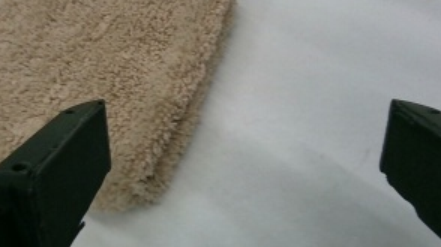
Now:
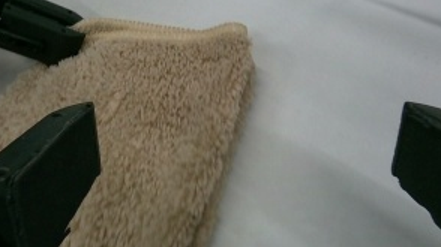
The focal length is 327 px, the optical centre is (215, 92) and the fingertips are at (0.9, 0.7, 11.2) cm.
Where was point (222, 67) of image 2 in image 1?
out of view
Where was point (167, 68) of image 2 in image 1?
out of view
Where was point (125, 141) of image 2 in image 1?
[115, 53]
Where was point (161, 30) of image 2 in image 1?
out of view
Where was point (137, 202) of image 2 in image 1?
[126, 101]
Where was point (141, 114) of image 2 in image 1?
[131, 32]
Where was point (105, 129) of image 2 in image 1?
[96, 45]
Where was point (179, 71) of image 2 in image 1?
out of view
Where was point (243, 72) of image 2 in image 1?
out of view
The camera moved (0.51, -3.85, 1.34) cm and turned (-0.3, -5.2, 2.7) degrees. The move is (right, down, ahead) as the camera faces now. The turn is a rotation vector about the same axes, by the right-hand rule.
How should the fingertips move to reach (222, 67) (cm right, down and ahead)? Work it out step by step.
Same point in image 1: out of view, so can't triangulate
Depth ~ 15.1 cm
Right of the camera = (x - centre x) * depth / focal length = (222 - 215) * 15.1 / 327 = 0.3 cm
Down from the camera = (y - centre y) * depth / focal length = (67 - 92) * 15.1 / 327 = -1.2 cm
Offset = (right, down, depth) - fingertips = (0.3, -1.2, 15.1) - (0.9, 0.7, 11.2) = (-0.6, -1.9, 3.9) cm
Between the fingers? no
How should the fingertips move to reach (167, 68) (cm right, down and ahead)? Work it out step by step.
Same point in image 1: out of view, so can't triangulate
Depth ~ 15.8 cm
Right of the camera = (x - centre x) * depth / focal length = (167 - 215) * 15.8 / 327 = -2.3 cm
Down from the camera = (y - centre y) * depth / focal length = (68 - 92) * 15.8 / 327 = -1.2 cm
Offset = (right, down, depth) - fingertips = (-2.3, -1.2, 15.8) - (0.9, 0.7, 11.2) = (-3.2, -1.9, 4.6) cm
Between the fingers? no
